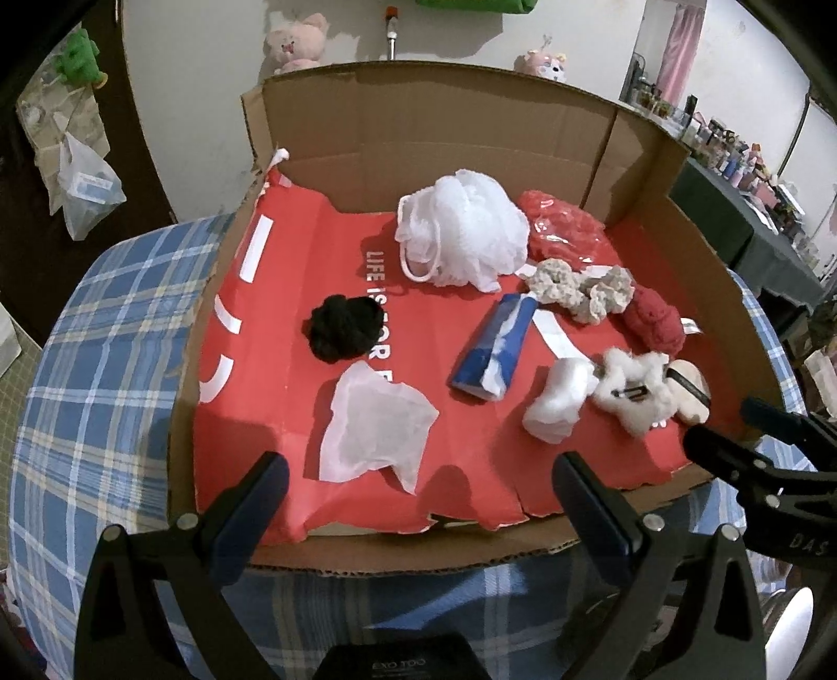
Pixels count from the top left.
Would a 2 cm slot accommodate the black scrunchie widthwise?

No

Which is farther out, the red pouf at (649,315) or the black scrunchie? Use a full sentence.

Out of the red pouf at (649,315) and the black scrunchie, the one further from the camera is the red pouf.

